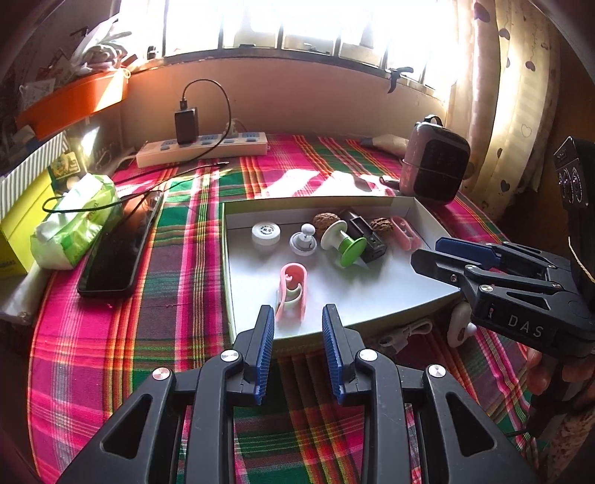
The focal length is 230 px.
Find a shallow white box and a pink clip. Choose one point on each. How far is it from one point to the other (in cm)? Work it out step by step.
Shallow white box: at (381, 295), depth ≈ 19.8 cm
Pink clip: at (292, 285), depth ≈ 18.2 cm
Difference in the image plane ≈ 8.2 cm
Depth difference = 19.8 − 18.2 = 1.6 cm
Total distance = √(difference in the image plane² + depth difference²) = √(8.2² + 1.6²) = 8.4 cm
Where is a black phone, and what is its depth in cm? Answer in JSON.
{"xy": [110, 269], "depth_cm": 16.8}
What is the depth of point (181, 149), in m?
0.341
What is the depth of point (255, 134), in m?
0.405
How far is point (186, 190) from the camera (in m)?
0.285
